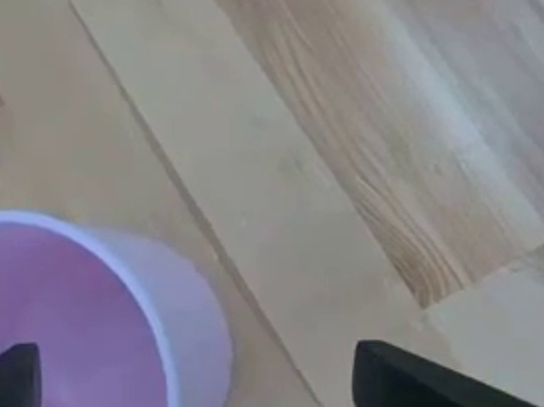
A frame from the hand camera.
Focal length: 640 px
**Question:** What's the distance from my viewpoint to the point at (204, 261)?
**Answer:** 22.5 centimetres.

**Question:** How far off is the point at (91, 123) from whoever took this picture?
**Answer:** 23.4 centimetres.

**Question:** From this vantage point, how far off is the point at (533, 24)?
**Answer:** 22.1 centimetres.

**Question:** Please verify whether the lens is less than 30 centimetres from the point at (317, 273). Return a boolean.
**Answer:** True

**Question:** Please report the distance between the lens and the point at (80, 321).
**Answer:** 22.2 centimetres.

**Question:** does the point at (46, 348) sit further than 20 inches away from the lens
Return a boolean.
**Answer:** False

